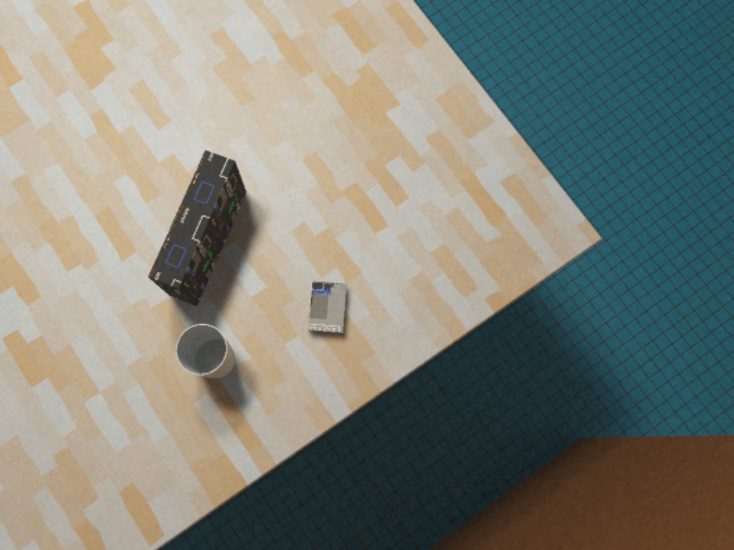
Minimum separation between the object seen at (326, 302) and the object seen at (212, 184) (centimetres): 13.9 centimetres
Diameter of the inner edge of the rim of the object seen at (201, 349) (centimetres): 6.1 centimetres
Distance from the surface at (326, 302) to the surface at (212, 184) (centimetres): 21.8 centimetres
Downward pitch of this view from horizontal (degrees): 76 degrees
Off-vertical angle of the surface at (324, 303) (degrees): 90 degrees
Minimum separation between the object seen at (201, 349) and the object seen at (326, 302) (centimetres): 10.6 centimetres
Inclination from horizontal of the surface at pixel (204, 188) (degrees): 0 degrees
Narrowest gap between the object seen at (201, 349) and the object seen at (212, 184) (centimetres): 4.6 centimetres
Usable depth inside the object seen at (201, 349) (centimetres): 9.3 centimetres
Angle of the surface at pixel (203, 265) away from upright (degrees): 0 degrees
